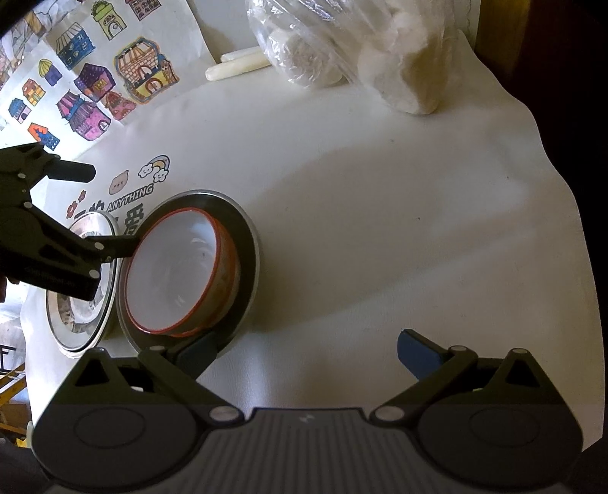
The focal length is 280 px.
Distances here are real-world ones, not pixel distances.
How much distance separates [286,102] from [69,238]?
251mm

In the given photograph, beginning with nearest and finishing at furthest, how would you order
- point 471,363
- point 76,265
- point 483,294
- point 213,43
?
point 471,363, point 76,265, point 483,294, point 213,43

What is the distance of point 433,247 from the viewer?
0.193 metres

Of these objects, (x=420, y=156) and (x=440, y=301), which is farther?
(x=420, y=156)

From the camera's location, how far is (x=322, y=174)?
23.4 cm

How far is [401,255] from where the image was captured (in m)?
0.198

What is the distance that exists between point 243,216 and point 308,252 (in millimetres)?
62

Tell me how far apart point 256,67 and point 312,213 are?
0.239m

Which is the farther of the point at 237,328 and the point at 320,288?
the point at 320,288

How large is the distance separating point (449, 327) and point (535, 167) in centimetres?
17.2

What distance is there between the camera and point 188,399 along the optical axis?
0.059 meters

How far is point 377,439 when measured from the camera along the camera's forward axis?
47 millimetres

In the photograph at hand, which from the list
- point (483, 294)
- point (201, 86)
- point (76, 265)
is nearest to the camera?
point (76, 265)

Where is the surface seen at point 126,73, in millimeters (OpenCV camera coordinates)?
(-261, -271, 274)

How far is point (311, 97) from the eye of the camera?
0.268 metres

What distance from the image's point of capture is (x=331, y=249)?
0.695 feet

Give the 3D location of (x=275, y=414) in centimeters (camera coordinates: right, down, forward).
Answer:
(-0.7, 3.3, 5.5)

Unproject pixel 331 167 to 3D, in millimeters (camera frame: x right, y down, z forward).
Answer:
(21, -81, 234)

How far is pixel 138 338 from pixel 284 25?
0.978 ft

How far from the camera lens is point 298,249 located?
0.715ft

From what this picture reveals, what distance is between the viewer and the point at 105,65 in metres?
0.245

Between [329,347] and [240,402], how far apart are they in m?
0.081

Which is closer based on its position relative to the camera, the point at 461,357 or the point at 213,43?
the point at 461,357
